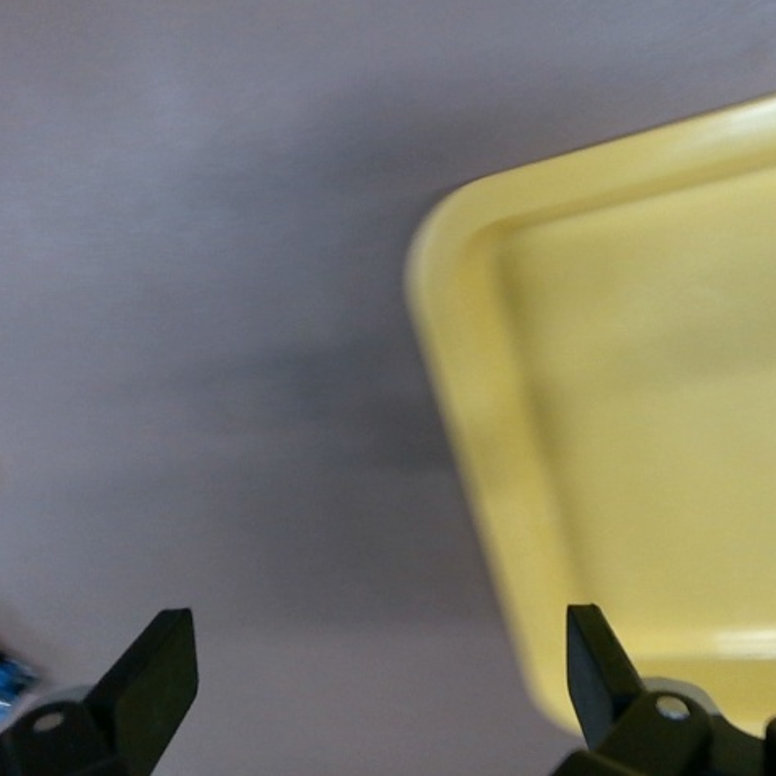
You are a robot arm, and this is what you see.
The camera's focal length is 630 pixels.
To reach the yellow tray located at (677,320), the hand has to go right.
In the wrist camera frame, the gripper points at the yellow tray located at (677,320) by going up.
Only counting the approach direction, the yellow tray located at (677,320) is forward of the fingertip plane by 7.9 cm.
